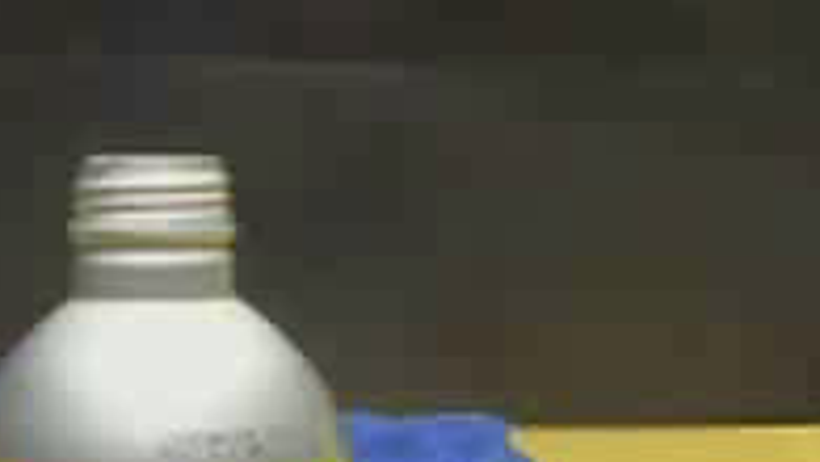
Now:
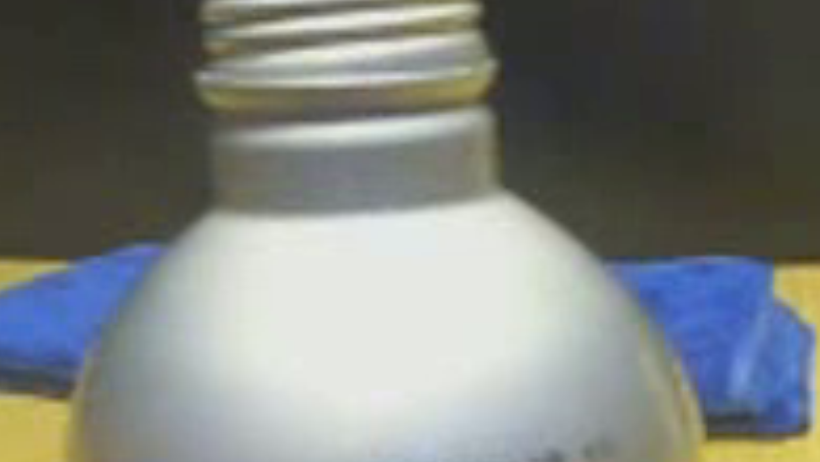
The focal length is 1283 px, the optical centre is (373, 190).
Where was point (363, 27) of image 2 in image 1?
[175, 203]
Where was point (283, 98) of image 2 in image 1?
[126, 241]
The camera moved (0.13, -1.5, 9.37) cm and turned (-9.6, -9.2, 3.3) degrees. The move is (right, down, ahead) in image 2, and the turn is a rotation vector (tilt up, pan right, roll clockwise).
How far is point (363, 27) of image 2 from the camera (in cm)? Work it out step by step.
In image 1: (175, 203)
Lens distortion: too large to triangulate
Depth ~ 12.5 cm
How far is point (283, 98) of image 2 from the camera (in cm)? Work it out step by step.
In image 1: (126, 241)
Lens distortion: too large to triangulate
Depth ~ 12.4 cm
